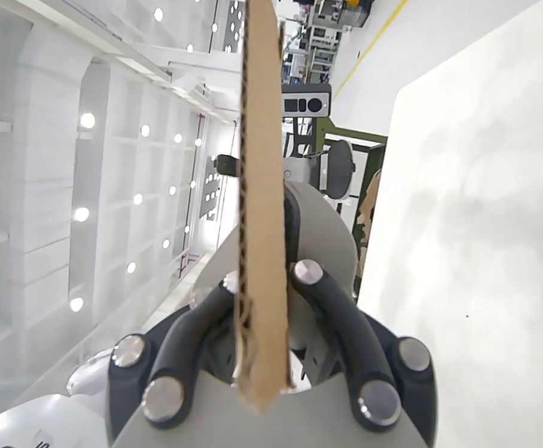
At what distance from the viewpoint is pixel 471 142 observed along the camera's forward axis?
0.367m

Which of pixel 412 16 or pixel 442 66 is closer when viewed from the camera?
pixel 442 66

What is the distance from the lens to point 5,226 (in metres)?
3.801

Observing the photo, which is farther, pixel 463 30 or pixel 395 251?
pixel 463 30

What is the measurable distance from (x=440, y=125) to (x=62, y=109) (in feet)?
17.129

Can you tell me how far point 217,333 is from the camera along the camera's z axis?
7.8cm

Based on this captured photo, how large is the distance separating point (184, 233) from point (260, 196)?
26.029 ft

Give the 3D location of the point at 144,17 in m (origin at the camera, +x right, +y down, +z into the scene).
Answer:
(-2.317, -3.704, 4.773)

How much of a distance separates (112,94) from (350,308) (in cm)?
593.2

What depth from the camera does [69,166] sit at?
440.8 centimetres

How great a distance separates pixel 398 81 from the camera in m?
2.105

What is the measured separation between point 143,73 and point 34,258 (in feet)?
11.739

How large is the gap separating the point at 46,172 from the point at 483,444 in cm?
527.5

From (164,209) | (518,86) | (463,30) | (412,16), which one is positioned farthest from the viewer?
(164,209)

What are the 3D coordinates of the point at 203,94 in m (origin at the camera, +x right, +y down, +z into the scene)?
(-1.696, -3.065, 6.592)

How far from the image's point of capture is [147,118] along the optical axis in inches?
225.52

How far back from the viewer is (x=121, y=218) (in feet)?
18.132

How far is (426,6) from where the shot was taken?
176.7cm

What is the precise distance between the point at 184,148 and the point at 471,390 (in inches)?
300.42

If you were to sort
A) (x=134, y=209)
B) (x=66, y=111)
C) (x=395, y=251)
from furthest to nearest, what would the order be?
(x=134, y=209), (x=66, y=111), (x=395, y=251)

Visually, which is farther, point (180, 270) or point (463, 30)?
point (180, 270)

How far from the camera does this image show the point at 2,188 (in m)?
3.656

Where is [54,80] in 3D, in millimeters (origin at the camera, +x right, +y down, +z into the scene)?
(-3122, -2041, 3850)
